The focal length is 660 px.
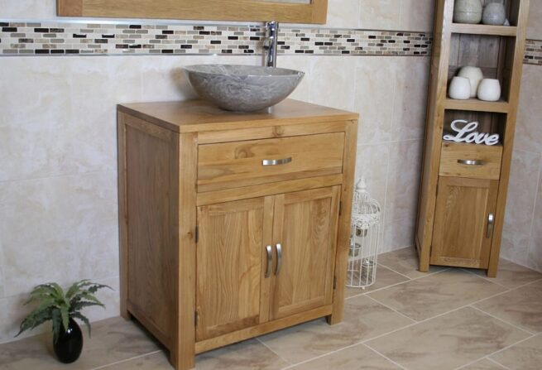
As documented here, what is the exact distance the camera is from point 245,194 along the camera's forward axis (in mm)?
2135

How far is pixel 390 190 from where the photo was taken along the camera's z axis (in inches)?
128

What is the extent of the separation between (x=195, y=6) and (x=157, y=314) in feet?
3.61

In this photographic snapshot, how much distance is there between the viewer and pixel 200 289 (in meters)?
2.13

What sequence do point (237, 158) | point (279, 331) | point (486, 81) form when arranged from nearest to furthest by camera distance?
point (237, 158), point (279, 331), point (486, 81)

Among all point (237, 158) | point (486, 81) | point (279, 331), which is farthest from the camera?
point (486, 81)

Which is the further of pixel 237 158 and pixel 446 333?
pixel 446 333

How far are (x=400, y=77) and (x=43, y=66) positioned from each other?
166 centimetres

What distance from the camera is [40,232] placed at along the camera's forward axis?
2268mm

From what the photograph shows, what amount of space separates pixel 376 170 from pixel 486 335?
98 cm

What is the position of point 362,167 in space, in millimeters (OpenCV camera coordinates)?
(434, -82, 3113)

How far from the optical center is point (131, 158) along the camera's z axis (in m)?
2.29

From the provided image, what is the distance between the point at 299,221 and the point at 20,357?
1044 mm

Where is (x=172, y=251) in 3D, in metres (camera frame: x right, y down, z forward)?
(-0.31, 0.21, 2.09)

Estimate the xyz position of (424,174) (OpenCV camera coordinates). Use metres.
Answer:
(0.74, -0.05, 3.20)

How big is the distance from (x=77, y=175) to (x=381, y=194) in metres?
1.53

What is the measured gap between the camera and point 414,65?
3.13 m

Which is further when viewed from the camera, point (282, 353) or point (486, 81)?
point (486, 81)

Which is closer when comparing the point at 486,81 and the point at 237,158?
the point at 237,158

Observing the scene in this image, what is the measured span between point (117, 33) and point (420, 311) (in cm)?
158

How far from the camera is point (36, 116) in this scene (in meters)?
2.17

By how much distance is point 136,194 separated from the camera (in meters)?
2.29

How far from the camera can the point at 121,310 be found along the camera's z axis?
250cm
